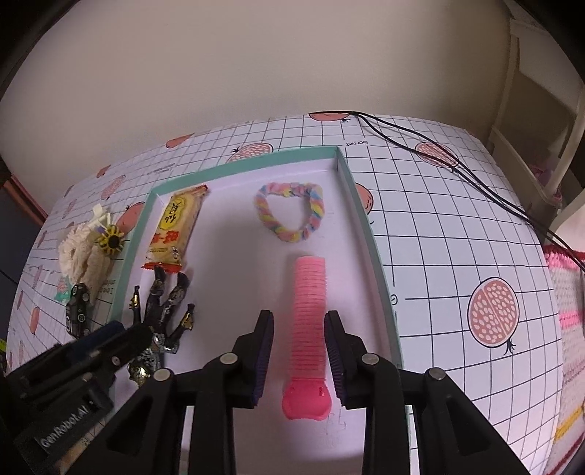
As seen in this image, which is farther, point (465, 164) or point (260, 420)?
point (465, 164)

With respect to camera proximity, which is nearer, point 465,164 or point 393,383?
point 393,383

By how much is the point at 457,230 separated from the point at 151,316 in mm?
286

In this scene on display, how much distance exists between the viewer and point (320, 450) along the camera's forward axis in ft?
0.358

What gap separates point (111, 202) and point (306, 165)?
36.1 centimetres

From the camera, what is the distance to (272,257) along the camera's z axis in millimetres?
189

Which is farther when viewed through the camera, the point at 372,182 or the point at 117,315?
the point at 372,182

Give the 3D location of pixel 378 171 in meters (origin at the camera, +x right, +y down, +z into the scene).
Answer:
(0.093, -0.098, 0.230)

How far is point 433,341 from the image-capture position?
5.38 inches

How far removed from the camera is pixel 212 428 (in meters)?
0.045

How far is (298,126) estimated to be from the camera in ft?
0.994

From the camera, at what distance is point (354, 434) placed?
0.112 m

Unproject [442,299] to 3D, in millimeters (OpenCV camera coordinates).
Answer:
(118, 34, 151)

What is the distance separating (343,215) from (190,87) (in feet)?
1.306

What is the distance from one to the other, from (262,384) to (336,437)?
9.1 cm

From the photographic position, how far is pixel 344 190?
21.2cm

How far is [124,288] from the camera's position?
0.569ft

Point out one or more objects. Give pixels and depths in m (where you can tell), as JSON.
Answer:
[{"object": "pink ribbed hair roller", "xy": [309, 314], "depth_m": 0.138}, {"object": "colourful flower toy", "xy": [110, 239], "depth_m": 0.210}, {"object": "yellow snack packet", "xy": [178, 227], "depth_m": 0.191}, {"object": "black toy car", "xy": [77, 311]}]
